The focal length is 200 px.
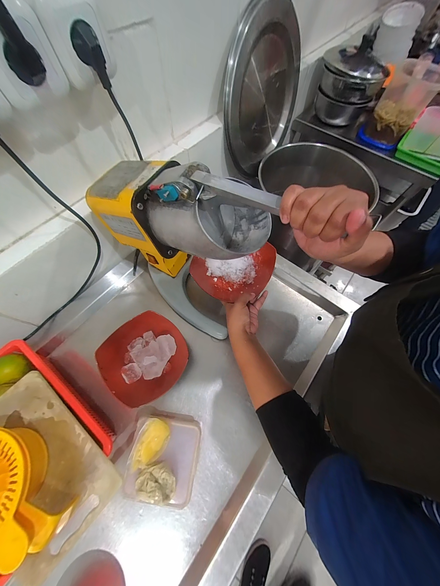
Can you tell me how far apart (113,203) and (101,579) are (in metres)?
0.655

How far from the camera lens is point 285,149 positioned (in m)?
0.810

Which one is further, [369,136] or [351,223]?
[369,136]

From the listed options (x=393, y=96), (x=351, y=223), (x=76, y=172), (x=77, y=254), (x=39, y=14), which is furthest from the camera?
(x=393, y=96)

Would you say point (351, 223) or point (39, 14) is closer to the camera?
point (351, 223)

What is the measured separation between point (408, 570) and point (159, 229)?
1.286ft

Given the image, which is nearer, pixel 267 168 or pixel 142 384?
pixel 142 384

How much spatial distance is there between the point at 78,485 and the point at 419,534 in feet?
1.305

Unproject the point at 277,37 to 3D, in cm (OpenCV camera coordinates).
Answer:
(16.8, -74.3, 57.1)

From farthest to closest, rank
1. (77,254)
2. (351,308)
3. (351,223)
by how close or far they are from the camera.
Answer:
1. (351,308)
2. (77,254)
3. (351,223)

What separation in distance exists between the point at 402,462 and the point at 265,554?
1452 millimetres

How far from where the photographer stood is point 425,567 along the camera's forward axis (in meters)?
0.114

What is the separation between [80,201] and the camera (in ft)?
1.364

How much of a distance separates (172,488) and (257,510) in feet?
0.539

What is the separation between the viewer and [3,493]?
248 mm

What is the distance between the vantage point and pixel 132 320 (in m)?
0.454

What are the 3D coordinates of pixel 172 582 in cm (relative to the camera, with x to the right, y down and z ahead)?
(-7.9, 48.1, 32.7)

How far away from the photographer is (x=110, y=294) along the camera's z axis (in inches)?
20.52

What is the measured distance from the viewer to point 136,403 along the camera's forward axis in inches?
15.56

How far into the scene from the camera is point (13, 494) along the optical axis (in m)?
0.249

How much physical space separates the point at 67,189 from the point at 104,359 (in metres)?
0.356

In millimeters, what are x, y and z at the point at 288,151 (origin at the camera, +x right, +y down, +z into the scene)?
(286, -589, 822)

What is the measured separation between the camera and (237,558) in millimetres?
330
